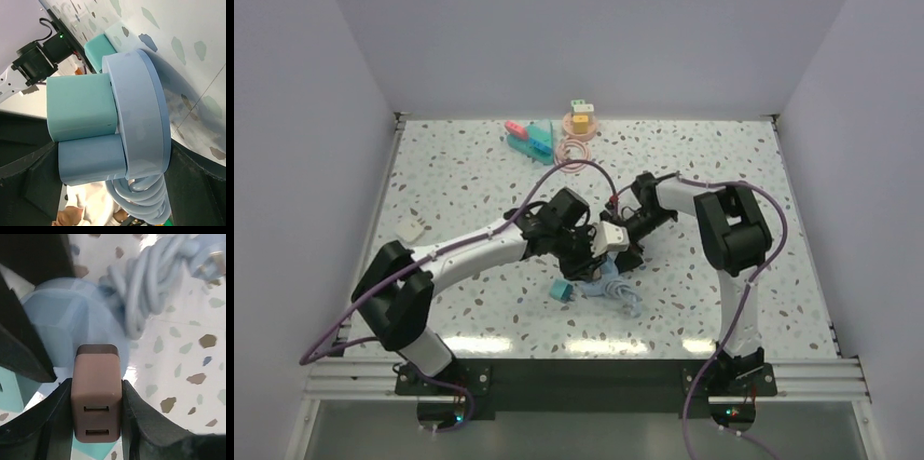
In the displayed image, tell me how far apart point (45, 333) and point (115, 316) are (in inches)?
2.10

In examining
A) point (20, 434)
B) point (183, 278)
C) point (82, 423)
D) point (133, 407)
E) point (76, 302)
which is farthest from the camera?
point (183, 278)

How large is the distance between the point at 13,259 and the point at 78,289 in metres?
0.058

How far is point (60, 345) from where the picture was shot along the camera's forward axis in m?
0.126

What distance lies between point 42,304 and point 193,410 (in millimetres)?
195

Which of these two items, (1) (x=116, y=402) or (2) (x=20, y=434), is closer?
(2) (x=20, y=434)

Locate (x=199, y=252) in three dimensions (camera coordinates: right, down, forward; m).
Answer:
(0.056, -0.061, 0.152)

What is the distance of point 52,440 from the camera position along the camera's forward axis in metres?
0.073

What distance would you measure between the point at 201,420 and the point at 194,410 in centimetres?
1.5

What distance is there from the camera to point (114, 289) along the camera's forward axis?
0.156 metres

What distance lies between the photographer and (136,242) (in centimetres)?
21.8

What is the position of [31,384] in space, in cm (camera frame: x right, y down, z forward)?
(-5.4, 2.5, 15.6)

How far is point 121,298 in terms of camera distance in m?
0.151

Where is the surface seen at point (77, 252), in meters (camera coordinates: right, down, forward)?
(-0.032, -0.086, 0.212)

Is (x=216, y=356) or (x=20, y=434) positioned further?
(x=216, y=356)

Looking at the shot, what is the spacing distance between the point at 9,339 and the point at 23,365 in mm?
20

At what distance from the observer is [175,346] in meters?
0.238

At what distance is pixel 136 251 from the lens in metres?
0.219

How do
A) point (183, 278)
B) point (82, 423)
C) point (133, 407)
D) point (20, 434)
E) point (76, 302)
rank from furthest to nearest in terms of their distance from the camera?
point (183, 278)
point (76, 302)
point (82, 423)
point (133, 407)
point (20, 434)

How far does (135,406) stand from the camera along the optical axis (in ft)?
0.317

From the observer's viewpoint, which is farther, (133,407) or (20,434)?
(133,407)

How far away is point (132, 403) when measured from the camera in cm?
10.0

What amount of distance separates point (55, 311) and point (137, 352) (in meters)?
0.120
